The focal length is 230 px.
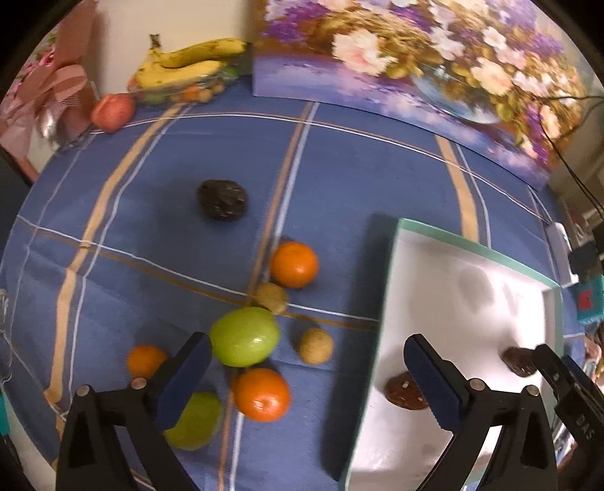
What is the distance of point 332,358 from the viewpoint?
163 mm

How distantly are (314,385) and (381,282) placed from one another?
99mm

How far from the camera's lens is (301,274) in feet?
0.533

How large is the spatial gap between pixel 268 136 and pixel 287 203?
0.103m

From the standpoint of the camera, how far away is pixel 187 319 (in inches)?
6.47

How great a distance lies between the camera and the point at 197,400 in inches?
4.89

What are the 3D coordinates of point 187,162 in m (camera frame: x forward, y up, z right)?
(0.220, 0.116, -0.133)

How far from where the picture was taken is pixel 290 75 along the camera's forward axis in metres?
0.249

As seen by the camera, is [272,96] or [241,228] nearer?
[241,228]

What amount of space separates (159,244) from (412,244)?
0.235 metres

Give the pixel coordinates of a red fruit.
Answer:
[112,112]

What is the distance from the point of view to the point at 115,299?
6.36 inches

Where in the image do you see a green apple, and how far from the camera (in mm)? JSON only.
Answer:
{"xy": [245, 336], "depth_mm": 133}

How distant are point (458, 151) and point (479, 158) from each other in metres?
0.053

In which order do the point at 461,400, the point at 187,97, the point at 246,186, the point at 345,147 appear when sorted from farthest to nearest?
the point at 187,97
the point at 345,147
the point at 246,186
the point at 461,400

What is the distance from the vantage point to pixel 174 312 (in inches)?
6.50

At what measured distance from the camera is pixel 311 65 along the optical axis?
234 mm

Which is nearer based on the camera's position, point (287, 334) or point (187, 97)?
point (287, 334)

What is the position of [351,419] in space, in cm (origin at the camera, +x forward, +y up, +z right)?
(14.6, -11.7, 3.5)
